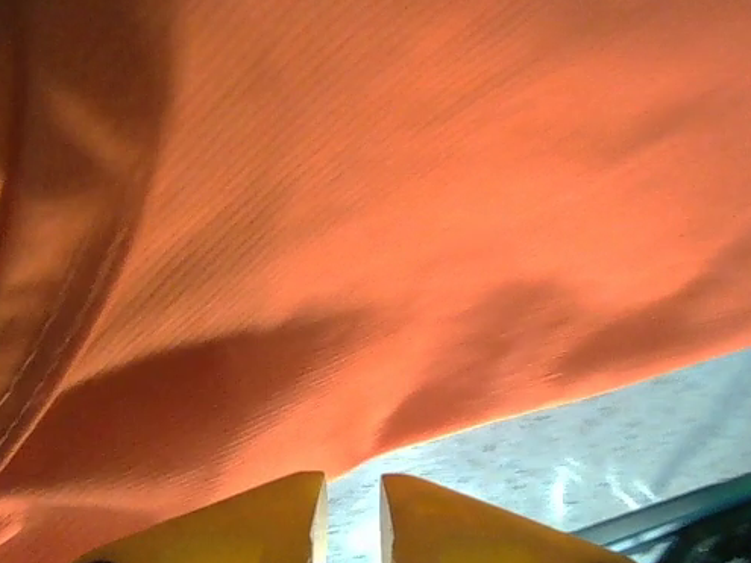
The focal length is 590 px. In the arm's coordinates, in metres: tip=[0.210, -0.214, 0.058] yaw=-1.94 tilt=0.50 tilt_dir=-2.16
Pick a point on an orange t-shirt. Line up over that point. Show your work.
Orange t-shirt: at (238, 205)
Going straight down, the gripper lands at: (257, 351)
Error right in the image: about -0.001 m
Error up in the image: about 0.035 m
Image right, in the arm's axes = (cos(yaw), sin(yaw)) = (cos(-1.94), sin(-1.94)) = (-0.361, -0.933)
Image up, in the arm's axes = (-sin(yaw), cos(yaw)) = (0.933, -0.361)
Move = error right * image right + error up * image up = -0.001 * (-0.361, -0.933) + 0.035 * (0.933, -0.361) = (0.033, -0.012) m
Target = tip + move = (0.210, -0.214) + (0.033, -0.012) = (0.243, -0.226) m
Length of the move = sqrt(0.033^2 + (-0.012)^2) = 0.035 m
Already lined up (within 0.02 m)? 0.035 >= 0.02, so no
